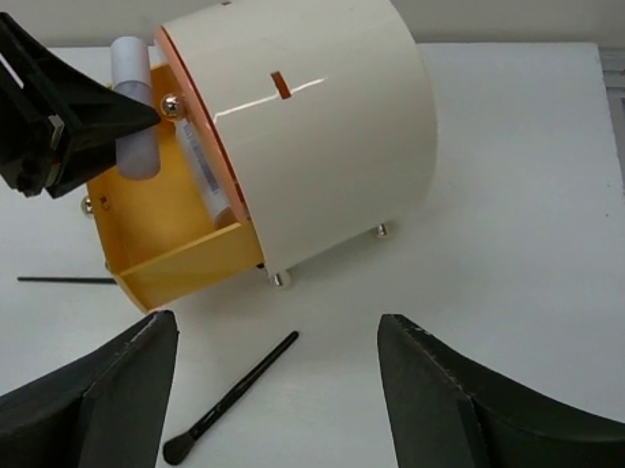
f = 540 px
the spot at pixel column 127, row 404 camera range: 10.3 cm
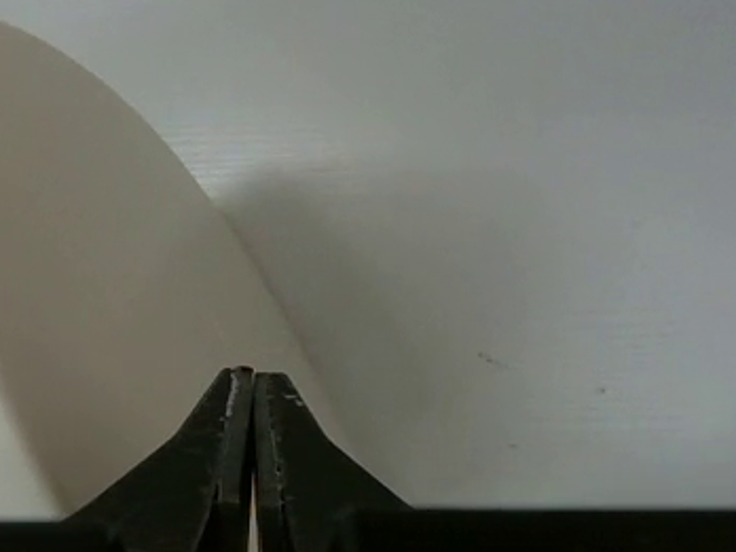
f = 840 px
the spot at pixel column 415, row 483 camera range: 35.8 cm
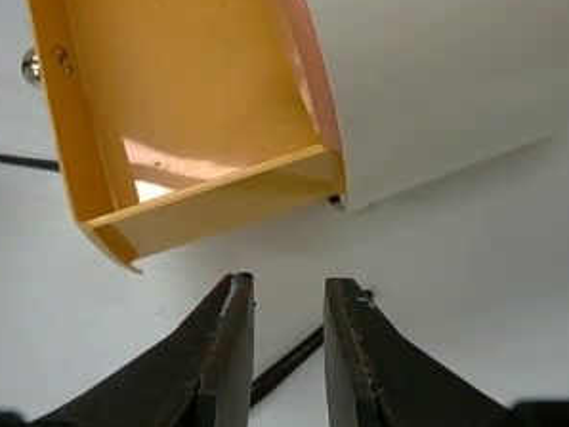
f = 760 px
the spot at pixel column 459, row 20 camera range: 27.6 cm
